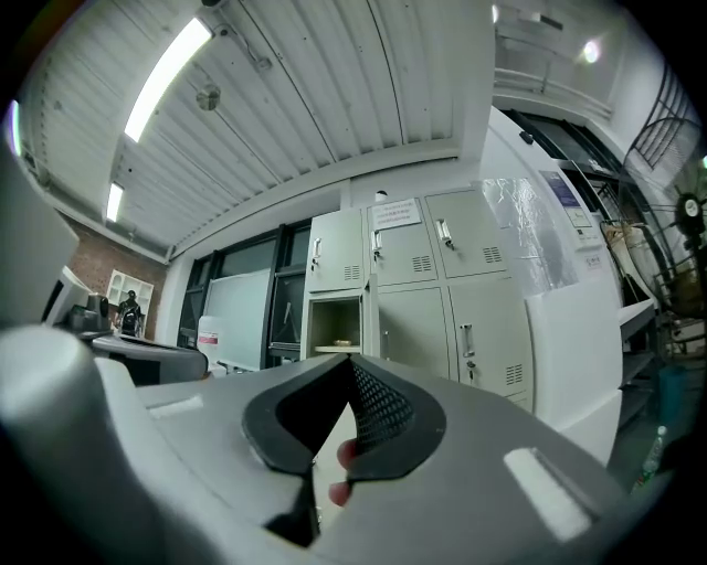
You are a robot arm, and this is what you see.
1. How far is pixel (234, 162) from where the picture was taken?
A: 2.10 metres B: 0.98 metres C: 1.43 metres
C
2. How far is pixel (388, 257) from where the picture was taken?
A: 0.69 metres B: 0.42 metres
A
3. How far is pixel (446, 152) from where the picture was taken?
A: 1.25 metres B: 2.32 metres C: 4.33 metres
A
4. How far is pixel (389, 273) from where the picture was taken?
A: 0.67 metres B: 0.31 metres C: 1.42 metres
A
